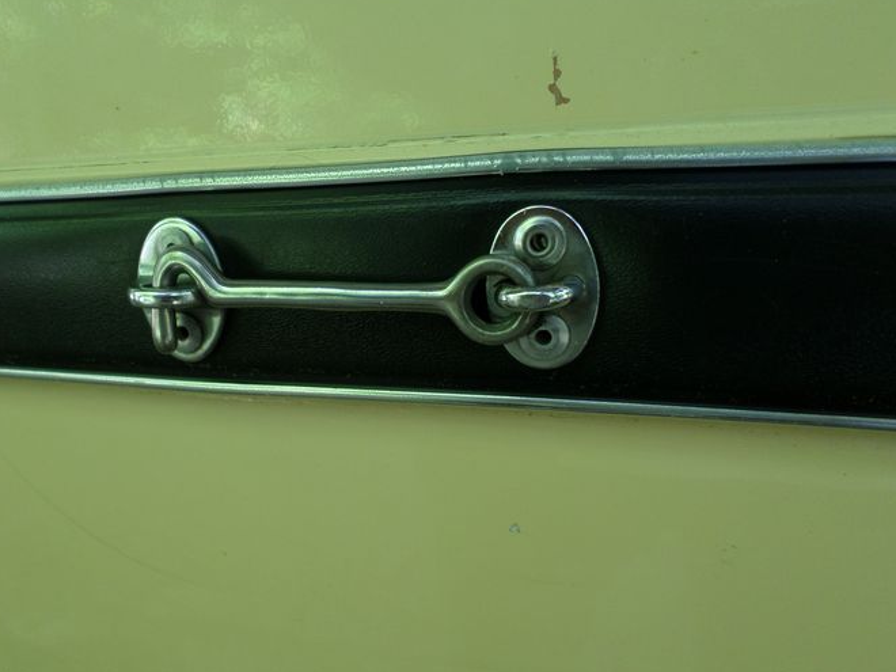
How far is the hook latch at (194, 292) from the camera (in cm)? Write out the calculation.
Edges: (131, 289), (599, 286)
Physical span: about 11.6 cm
Span in pixels = sqrt((599 - 131)^2 + (289 - 286)^2) = 468 px
Focal length: about 780 px
Depth = focal length * physical span / span in pixels = 780 * 11.6 / 468 = 19.3 cm
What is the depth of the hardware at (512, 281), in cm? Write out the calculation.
Edges: (129, 289), (599, 286)
Physical span: about 11.7 cm
Span in pixels = sqrt((599 - 129)^2 + (289 - 286)^2) = 470 px
Depth = focal length * physical span / span in pixels = 780 * 11.7 / 470 = 19.4 cm
